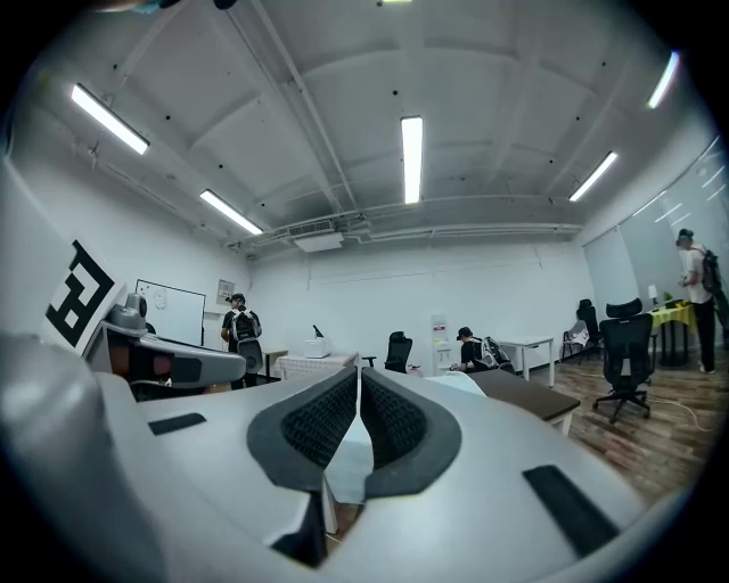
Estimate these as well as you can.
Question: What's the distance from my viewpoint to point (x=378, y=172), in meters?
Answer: 2.28

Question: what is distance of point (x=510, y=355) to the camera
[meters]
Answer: 2.20

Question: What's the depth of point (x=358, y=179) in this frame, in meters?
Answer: 2.38

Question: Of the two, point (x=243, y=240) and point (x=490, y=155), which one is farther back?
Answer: point (x=243, y=240)

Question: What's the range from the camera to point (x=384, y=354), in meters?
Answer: 2.67

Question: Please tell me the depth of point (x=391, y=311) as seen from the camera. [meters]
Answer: 2.82

